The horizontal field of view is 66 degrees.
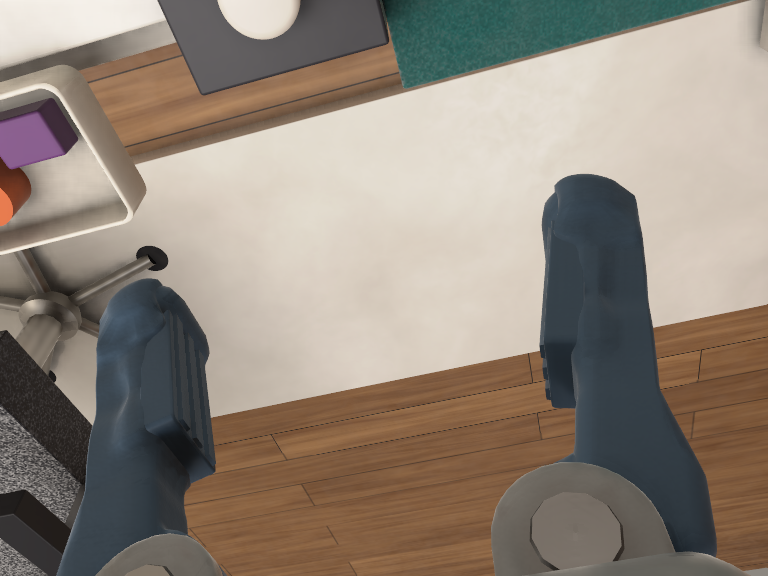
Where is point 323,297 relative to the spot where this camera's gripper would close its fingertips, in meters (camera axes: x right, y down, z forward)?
(-0.132, 0.025, 1.216)

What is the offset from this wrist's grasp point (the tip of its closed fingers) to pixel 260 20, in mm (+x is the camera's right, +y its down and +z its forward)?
(-50, -114, 137)

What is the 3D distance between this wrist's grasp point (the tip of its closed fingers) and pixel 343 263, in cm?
116.3

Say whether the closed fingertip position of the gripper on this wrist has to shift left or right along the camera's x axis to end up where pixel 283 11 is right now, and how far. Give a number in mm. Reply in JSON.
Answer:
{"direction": "left", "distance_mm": 39}

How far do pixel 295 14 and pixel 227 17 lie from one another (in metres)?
0.03

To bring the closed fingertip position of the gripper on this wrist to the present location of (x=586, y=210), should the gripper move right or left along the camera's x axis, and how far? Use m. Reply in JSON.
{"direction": "right", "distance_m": 0.039}

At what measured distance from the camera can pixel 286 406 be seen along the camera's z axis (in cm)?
163.9

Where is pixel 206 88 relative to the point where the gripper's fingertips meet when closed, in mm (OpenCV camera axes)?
(-86, -97, 177)

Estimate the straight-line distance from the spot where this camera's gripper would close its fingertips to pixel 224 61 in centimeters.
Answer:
21.4

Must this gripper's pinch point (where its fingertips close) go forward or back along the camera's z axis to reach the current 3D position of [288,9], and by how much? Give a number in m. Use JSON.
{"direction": "forward", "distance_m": 0.135}

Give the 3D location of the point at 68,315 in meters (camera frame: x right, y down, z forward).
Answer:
(-0.672, 0.059, 1.262)

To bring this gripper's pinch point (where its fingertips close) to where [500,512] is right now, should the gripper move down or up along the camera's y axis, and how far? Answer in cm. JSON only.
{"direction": "down", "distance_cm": 2.9}

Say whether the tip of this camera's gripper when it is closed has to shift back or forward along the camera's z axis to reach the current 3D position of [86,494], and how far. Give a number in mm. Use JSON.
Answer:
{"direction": "back", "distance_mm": 37}

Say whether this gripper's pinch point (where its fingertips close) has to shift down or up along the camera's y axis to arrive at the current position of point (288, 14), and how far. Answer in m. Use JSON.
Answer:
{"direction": "up", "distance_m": 0.116}

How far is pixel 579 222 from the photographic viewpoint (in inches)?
3.93

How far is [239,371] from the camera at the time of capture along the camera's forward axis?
4.844 ft

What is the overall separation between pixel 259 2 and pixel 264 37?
0.01m

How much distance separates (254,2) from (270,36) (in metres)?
0.01

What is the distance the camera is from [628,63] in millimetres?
1036

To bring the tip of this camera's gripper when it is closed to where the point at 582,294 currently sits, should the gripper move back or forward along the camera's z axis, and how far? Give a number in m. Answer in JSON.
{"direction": "back", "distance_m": 0.033}
